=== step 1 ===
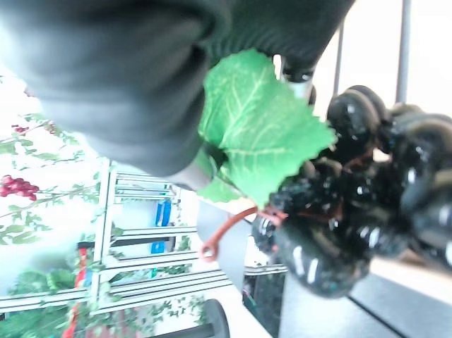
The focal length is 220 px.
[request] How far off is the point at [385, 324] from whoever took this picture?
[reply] Roughly 0.235m.
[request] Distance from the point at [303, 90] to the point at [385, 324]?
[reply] Roughly 0.271m.
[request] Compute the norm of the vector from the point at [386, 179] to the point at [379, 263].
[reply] Roughly 0.049m.
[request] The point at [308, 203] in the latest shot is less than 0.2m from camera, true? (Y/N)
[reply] Y.
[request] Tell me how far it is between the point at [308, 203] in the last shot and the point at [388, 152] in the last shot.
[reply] Roughly 0.043m.
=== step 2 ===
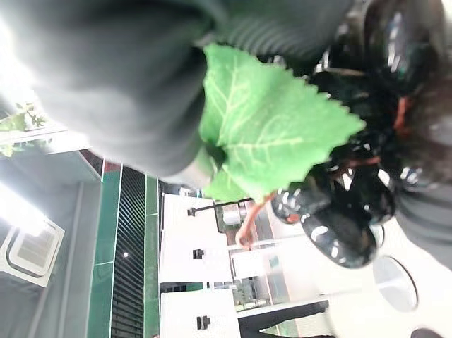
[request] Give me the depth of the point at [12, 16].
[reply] Roughly 0.037m.
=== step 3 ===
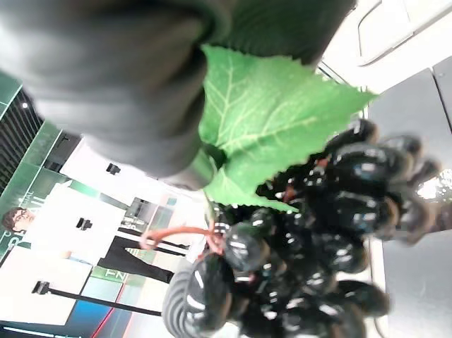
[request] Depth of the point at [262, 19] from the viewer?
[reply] Roughly 0.070m.
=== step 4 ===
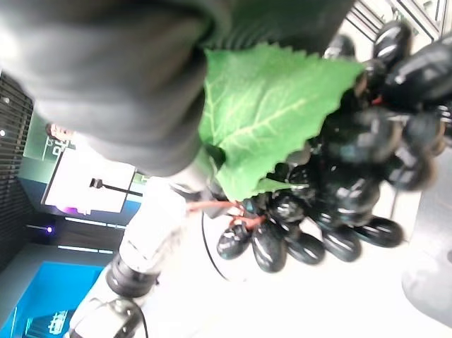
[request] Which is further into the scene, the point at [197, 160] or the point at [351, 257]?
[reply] The point at [351, 257].
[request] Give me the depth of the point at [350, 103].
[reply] Roughly 0.101m.
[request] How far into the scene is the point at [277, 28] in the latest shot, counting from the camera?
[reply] Roughly 0.072m.
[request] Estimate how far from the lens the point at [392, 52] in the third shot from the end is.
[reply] Roughly 0.086m.
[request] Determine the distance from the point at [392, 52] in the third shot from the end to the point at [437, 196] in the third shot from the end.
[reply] Roughly 0.066m.
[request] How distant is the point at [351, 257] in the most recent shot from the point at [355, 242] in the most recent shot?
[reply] Roughly 0.009m.
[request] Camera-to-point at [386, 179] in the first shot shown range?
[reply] Roughly 0.096m.
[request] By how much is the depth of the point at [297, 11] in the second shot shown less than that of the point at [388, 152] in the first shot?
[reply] 0.035m.
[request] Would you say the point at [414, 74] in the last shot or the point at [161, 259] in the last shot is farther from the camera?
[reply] The point at [161, 259] in the last shot.
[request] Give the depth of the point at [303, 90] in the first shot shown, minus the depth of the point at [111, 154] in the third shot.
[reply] 0.050m.
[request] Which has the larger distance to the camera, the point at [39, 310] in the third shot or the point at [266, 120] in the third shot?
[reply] The point at [39, 310] in the third shot.
